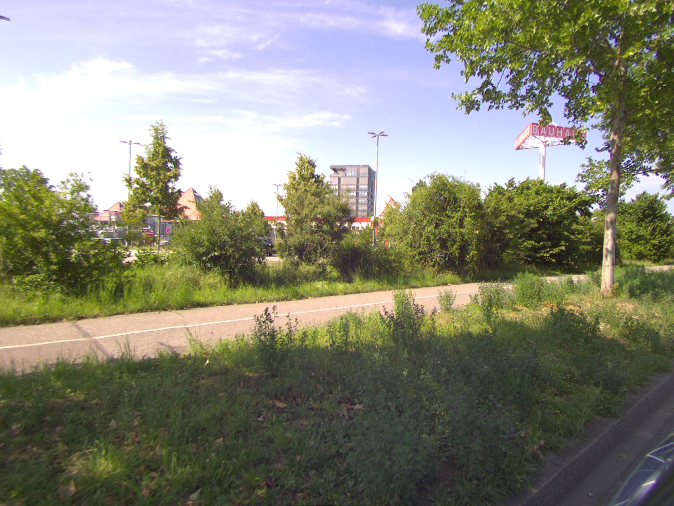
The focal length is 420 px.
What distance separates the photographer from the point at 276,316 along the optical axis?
827cm

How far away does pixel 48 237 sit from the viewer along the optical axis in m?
8.21

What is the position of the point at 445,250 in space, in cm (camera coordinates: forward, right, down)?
(1609, 413, -10)

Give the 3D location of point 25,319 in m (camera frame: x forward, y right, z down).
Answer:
(7.18, -5.47, 1.12)

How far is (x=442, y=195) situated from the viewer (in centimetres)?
1690

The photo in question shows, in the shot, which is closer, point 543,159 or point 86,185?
point 86,185

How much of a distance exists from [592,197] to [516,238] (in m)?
6.80

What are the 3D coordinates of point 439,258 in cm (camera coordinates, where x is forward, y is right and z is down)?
(1703, 412, 21)

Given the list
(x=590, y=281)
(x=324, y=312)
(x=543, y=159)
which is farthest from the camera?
(x=543, y=159)

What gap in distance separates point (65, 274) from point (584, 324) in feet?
33.0

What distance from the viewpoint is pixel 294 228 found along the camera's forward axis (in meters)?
13.8

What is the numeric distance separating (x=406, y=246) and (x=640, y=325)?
1047 cm

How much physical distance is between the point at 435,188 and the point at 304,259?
6.36 m

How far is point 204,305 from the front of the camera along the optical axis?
30.8ft

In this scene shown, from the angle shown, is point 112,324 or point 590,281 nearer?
point 112,324

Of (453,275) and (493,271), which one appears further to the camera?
(493,271)

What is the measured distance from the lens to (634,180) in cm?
2266

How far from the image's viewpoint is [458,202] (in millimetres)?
16908

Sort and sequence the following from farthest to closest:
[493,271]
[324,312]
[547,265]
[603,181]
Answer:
1. [547,265]
2. [603,181]
3. [493,271]
4. [324,312]

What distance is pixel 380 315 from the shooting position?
8282mm

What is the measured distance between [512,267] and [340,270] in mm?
10935

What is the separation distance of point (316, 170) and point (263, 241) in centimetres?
1136

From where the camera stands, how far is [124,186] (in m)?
17.0
